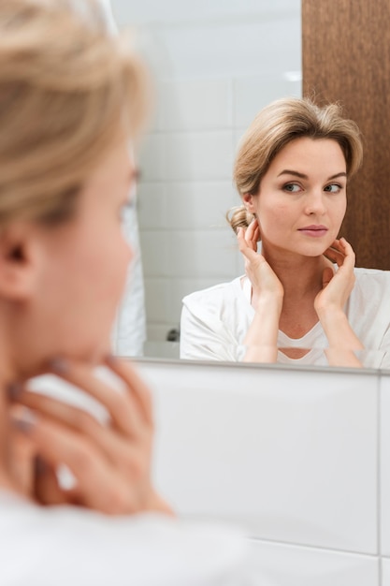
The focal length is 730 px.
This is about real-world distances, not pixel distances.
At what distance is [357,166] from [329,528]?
42 centimetres

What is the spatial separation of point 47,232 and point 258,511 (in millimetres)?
609

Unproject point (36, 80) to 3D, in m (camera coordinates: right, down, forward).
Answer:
(-0.08, -0.11, 0.36)

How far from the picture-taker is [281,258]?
0.86 meters

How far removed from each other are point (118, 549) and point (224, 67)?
64cm

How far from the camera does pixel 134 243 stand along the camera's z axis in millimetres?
934

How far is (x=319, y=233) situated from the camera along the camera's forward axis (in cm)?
84

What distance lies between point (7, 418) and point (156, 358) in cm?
55

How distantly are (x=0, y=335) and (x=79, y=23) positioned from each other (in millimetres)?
173

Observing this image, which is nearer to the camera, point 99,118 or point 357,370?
point 99,118

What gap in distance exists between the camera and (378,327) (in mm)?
855

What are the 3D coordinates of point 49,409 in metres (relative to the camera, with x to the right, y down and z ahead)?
(-0.08, 0.07, 0.41)

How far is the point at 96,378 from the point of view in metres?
0.42

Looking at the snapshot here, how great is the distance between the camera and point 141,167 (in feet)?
3.01

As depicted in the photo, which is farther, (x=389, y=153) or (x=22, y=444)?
(x=389, y=153)

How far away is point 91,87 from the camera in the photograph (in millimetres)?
371

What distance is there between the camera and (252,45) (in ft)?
2.80

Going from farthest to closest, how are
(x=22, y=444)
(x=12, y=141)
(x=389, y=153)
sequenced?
(x=389, y=153) > (x=22, y=444) > (x=12, y=141)

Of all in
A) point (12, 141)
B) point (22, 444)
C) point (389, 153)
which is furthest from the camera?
point (389, 153)

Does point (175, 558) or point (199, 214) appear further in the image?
point (199, 214)

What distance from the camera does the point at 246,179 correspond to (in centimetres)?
86

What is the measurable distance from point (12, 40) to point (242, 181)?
52 cm

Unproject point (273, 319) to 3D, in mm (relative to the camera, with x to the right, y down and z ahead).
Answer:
(94, 32, 872)
